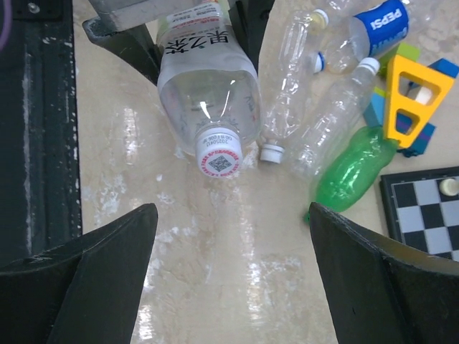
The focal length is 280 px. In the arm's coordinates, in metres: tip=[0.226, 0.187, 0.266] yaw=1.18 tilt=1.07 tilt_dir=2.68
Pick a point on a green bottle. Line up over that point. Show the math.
Green bottle: at (351, 175)
Where the gripper would land: (212, 222)
Error right in the image ≈ 0.182 m
Error up in the image ≈ 0.061 m
Image right, in the arm's axes = (cos(yaw), sin(yaw)) = (cos(1.18), sin(1.18)) = (0.381, 0.925)
Image up, in the arm's axes = (-sin(yaw), cos(yaw)) = (-0.925, 0.381)
Move = error right × image right + error up × image up = 0.182 × (0.381, 0.925) + 0.061 × (-0.925, 0.381) = (0.013, 0.192) m
Goal = tip + move = (0.226, 0.187) + (0.013, 0.192) = (0.239, 0.379) m
Distance to move = √(0.013² + 0.192²) = 0.192 m
Lined up to begin with (within 0.02 m)? 0.192 ≥ 0.02, so no
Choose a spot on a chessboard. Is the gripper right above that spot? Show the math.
Chessboard: at (421, 215)
Where the gripper would land: (212, 222)
Error right in the image ≈ 0.304 m
Error up in the image ≈ 0.011 m
Image right, in the arm's axes = (cos(yaw), sin(yaw)) = (cos(1.18), sin(1.18)) = (0.381, 0.925)
Image up, in the arm's axes = (-sin(yaw), cos(yaw)) = (-0.925, 0.381)
Move = error right × image right + error up × image up = 0.304 × (0.381, 0.925) + 0.011 × (-0.925, 0.381) = (0.106, 0.285) m
Goal = tip + move = (0.226, 0.187) + (0.106, 0.285) = (0.332, 0.472) m
Distance to move = √(0.106² + 0.285²) = 0.304 m
Lined up (within 0.02 m)? 0.304 ≥ 0.02, so no
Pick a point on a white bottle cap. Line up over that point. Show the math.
White bottle cap: at (370, 64)
Where the gripper would land: (212, 222)
Error right in the image ≈ 0.228 m
Error up in the image ≈ 0.231 m
Image right, in the arm's axes = (cos(yaw), sin(yaw)) = (cos(1.18), sin(1.18)) = (0.381, 0.925)
Image up, in the arm's axes = (-sin(yaw), cos(yaw)) = (-0.925, 0.381)
Move = error right × image right + error up × image up = 0.228 × (0.381, 0.925) + 0.231 × (-0.925, 0.381) = (-0.127, 0.299) m
Goal = tip + move = (0.226, 0.187) + (-0.127, 0.299) = (0.099, 0.486) m
Distance to move = √((-0.127)² + 0.299²) = 0.325 m
Lined up to begin with (within 0.02 m)? 0.325 ≥ 0.02, so no
